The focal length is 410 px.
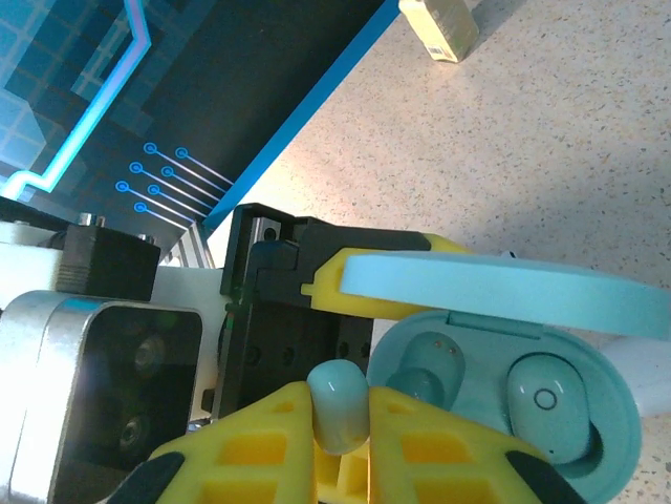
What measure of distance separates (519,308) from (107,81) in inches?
23.32

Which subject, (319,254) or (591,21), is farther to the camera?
(591,21)

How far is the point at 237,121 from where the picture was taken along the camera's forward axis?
0.612 metres

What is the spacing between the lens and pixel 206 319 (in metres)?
0.138

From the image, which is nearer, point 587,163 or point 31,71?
point 587,163

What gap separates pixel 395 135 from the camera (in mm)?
461

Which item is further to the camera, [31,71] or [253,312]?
[31,71]

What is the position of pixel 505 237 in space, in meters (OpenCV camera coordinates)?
(0.139, -0.015, 0.337)

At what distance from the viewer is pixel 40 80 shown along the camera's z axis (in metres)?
0.480

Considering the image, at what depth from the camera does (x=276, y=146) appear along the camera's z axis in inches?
24.79

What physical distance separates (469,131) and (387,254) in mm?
359

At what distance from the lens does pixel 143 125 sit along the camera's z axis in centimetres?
55.8

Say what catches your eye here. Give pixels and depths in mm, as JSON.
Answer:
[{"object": "charging case", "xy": [472, 392], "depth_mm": 94}]

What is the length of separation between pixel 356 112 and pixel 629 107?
0.971 ft

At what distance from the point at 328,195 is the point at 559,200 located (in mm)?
256

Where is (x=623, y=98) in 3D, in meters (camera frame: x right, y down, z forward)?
(0.224, -0.123, 0.317)

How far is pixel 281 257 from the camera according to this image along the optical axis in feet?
0.429

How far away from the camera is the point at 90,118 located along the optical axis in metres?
0.526
